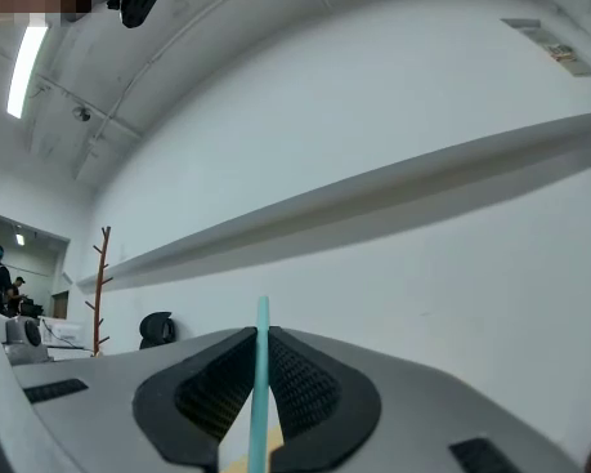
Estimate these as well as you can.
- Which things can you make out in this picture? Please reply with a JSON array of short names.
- ["black gripper fingers", "teal stick", "grey surface", "wooden coat stand", "black rounded object", "white wall", "ceiling light", "people in the background"]
- Let me know the depth of the spot at pixel (380,110). (Unit: inches)
- About 23.6 inches.
- Check whether the distance from the camera to the spot at pixel (88,174) is below 60 inches.
- No.
- Estimate the camera's range to the coat stand at (98,294). (Unit: inches)
- About 32.8 inches.
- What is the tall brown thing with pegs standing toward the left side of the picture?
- It is a wooden coat stand.
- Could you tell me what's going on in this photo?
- A gripper with two black fingers has a thin teal stick between them, in front of a large white wall in a room with people working far off to the left.
